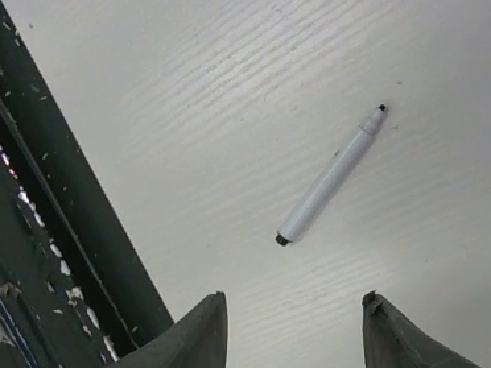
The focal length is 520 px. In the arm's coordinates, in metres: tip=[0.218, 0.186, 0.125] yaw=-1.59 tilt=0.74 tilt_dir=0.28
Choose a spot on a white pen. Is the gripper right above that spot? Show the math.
White pen: at (346, 158)
Spot straight below the gripper: (355, 234)
Offset right in the picture ≈ -0.005 m
Offset up in the picture ≈ 0.037 m
Picture right, in the arm's axes = (cos(yaw), sin(yaw)) = (cos(-1.59), sin(-1.59)) = (-0.019, -1.000)
Picture up, in the arm's axes = (-sin(yaw), cos(yaw)) = (1.000, -0.019)
Move = offset right * picture right + offset up * picture up = -0.005 * (-0.019, -1.000) + 0.037 * (1.000, -0.019) = (0.037, 0.004) m
New position = tip + move = (0.218, 0.186) + (0.037, 0.004) = (0.255, 0.190) m
Distance to move = sqrt(0.037^2 + 0.004^2) = 0.037 m
Lined up (within 0.02 m)? 0.037 >= 0.02, so no
